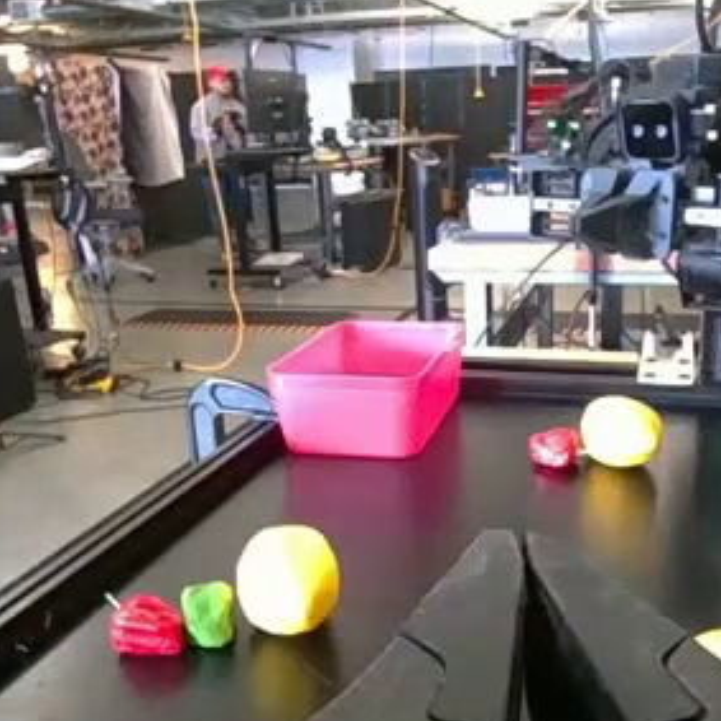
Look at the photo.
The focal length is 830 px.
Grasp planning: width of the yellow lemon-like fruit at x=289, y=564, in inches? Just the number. 1.9
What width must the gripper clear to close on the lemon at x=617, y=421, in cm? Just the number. 5.5
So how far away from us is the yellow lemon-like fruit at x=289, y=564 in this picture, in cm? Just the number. 40.7
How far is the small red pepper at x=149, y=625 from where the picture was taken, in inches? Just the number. 15.8
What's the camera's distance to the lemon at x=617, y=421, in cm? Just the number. 59.7
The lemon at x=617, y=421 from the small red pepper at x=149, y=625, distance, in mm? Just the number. 347
